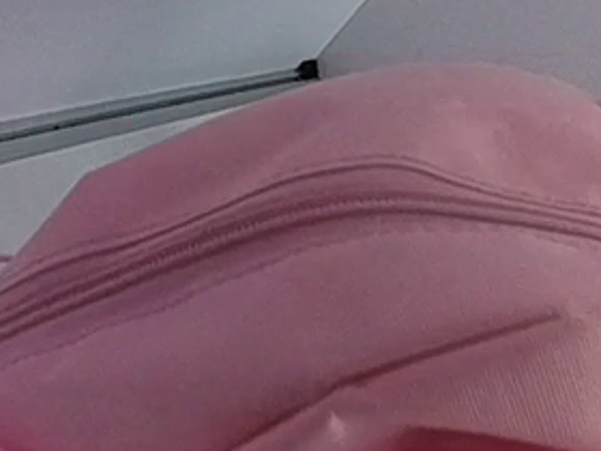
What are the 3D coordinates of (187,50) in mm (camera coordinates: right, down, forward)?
(-113, -173, 708)

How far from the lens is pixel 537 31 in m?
0.82

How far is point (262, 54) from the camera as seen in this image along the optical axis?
32.87 inches

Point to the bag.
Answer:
(402, 355)

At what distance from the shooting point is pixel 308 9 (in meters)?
0.82

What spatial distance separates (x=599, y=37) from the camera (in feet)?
2.55

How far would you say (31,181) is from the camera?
21.89 inches

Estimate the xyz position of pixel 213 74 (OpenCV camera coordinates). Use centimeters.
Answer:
(-9.7, -16.7, 79.4)

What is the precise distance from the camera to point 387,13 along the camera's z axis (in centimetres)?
91.7

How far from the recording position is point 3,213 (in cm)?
52.1

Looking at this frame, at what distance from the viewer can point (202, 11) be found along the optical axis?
66.3cm
